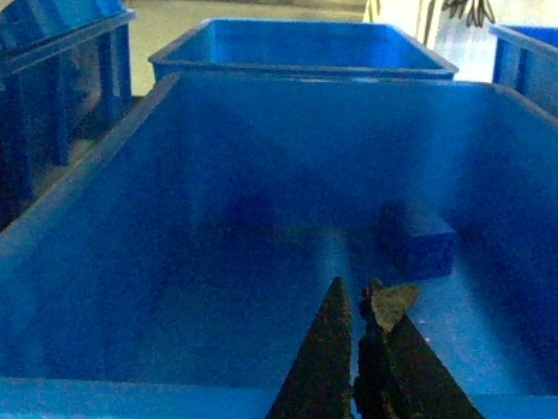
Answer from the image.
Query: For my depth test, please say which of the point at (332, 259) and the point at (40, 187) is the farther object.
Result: the point at (40, 187)
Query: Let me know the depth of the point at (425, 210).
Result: 52.6 cm
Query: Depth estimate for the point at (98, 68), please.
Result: 82.8 cm
